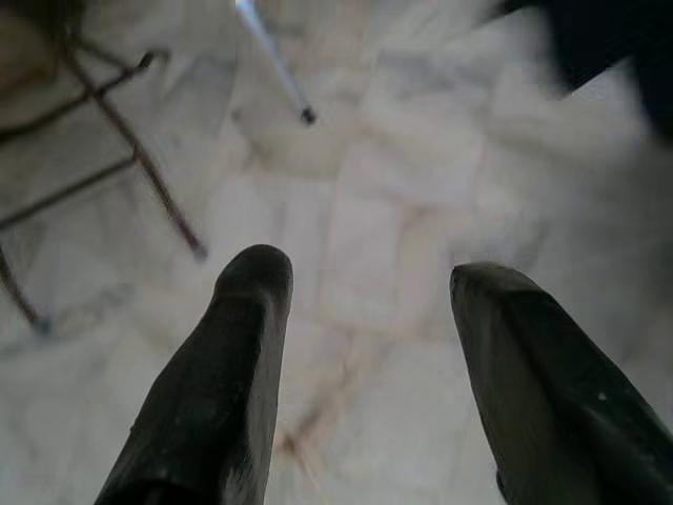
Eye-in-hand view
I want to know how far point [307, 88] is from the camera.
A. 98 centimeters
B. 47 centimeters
A. 98 centimeters
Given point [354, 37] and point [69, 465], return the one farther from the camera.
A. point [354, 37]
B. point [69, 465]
A. point [354, 37]
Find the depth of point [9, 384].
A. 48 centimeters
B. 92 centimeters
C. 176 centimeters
B. 92 centimeters
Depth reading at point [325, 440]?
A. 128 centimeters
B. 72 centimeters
B. 72 centimeters
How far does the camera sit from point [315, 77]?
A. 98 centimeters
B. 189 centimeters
A. 98 centimeters
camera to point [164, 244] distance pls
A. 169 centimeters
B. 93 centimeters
B. 93 centimeters
